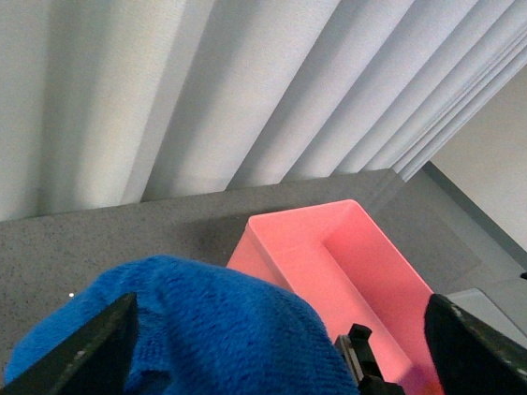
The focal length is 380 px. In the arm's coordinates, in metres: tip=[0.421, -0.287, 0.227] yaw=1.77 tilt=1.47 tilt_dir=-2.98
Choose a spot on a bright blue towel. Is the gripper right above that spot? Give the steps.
Bright blue towel: pixel (260, 378)
Where the gripper would land: (264, 327)
Offset right in the image ≈ 0.000 m
Offset up in the image ≈ -0.013 m
Image right, in the arm's axes = (cos(yaw), sin(yaw)) = (cos(1.77), sin(1.77)) = (-0.198, 0.980)
Image up, in the arm's axes = (-sin(yaw), cos(yaw)) = (-0.980, -0.198)
Move = offset right * image right + offset up * image up = 0.000 * (-0.198, 0.980) + (-0.013) * (-0.980, -0.198) = (0.013, 0.003) m
New position = tip + move = (0.421, -0.287) + (0.013, 0.003) = (0.434, -0.284) m
Length of the move = sqrt(0.013^2 + 0.003^2) = 0.013 m
Lined up (within 0.02 m)? 0.013 < 0.02, so yes
